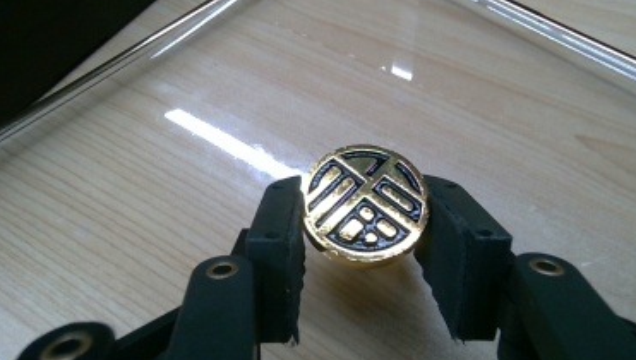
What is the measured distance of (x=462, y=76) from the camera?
0.510 feet

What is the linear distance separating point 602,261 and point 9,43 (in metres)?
0.224

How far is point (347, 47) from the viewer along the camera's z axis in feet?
0.549

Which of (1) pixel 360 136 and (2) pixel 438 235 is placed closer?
(2) pixel 438 235

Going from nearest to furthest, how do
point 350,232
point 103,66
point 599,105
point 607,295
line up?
point 350,232 < point 607,295 < point 599,105 < point 103,66

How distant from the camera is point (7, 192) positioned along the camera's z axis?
5.56 inches

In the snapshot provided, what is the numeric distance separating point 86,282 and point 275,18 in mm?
136

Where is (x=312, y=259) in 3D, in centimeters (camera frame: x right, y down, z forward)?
(-0.1, 2.5, 11.6)

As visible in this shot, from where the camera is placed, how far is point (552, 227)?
122 millimetres

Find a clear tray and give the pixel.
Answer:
[515,83]

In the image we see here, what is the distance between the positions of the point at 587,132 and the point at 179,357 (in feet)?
0.512

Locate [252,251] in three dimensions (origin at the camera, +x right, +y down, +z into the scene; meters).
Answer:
(-0.012, 0.013, 0.070)

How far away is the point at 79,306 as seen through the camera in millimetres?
120

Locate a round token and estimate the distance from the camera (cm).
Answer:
(364, 206), 8.1 cm

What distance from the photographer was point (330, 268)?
0.394 ft

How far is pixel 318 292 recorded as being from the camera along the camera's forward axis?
0.384 ft

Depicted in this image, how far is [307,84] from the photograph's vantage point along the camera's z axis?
158 mm

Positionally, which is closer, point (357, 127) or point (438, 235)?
point (438, 235)

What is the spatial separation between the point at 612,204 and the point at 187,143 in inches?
6.14
